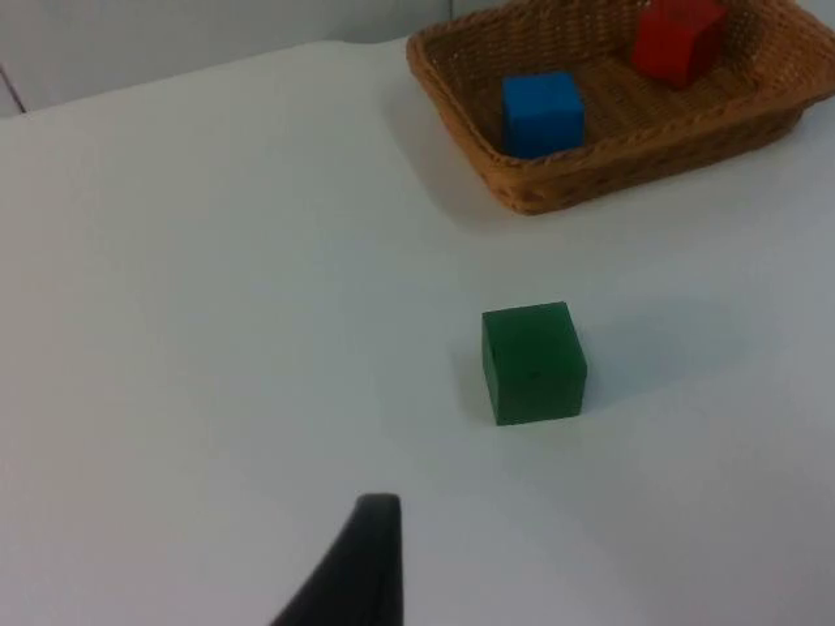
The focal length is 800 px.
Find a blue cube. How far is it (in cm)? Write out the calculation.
Pixel: (543, 104)
Endpoints: (504, 116), (584, 114)
Size in the image = sqrt((584 - 504)**2 + (116 - 114)**2) = 80 px
Real size ~ 5.4 cm
Distance = focal length * real size / size in the image = 800 * 5.4 / 80 = 54.0 cm
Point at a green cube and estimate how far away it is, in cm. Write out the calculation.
Pixel: (531, 352)
Endpoints: (527, 306), (542, 419)
Size in the image = sqrt((542 - 527)**2 + (419 - 306)**2) = 114 px
Real size ~ 6.5 cm
Distance = focal length * real size / size in the image = 800 * 6.5 / 114 = 45.6 cm
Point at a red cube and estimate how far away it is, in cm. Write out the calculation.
Pixel: (680, 31)
Endpoints: (638, 33), (719, 48)
Size in the image = sqrt((719 - 638)**2 + (48 - 33)**2) = 82 px
Real size ~ 6.5 cm
Distance = focal length * real size / size in the image = 800 * 6.5 / 82 = 63.4 cm
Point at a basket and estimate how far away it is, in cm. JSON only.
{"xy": [650, 131], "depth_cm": 53.0}
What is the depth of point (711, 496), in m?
0.429
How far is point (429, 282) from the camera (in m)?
0.539
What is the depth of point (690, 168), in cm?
59.3
